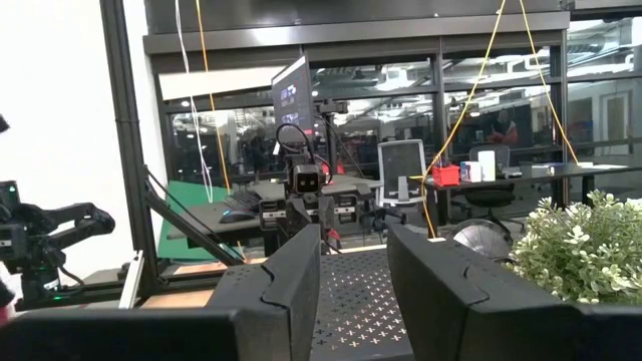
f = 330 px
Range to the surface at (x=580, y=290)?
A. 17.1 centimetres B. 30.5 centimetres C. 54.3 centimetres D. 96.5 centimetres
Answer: B. 30.5 centimetres
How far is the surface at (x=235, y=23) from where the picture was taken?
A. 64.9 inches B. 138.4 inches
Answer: B. 138.4 inches
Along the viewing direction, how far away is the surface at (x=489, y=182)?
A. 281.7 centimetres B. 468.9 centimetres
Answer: A. 281.7 centimetres
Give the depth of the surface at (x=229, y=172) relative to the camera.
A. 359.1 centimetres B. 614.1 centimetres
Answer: A. 359.1 centimetres
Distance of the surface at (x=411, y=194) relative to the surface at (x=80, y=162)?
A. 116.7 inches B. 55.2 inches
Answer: A. 116.7 inches
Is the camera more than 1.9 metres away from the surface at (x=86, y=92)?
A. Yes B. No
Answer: A. Yes
